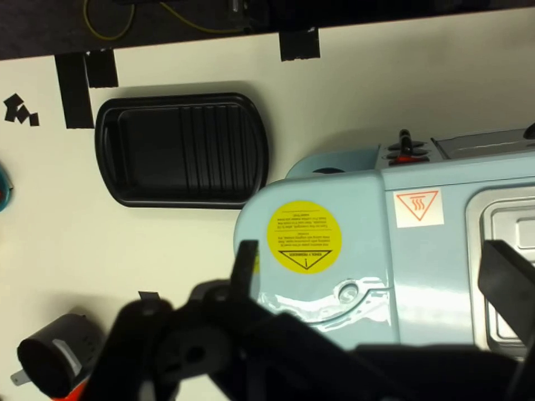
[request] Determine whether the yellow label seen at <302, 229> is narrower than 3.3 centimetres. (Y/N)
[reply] N
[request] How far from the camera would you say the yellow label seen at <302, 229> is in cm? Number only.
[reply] 34.6
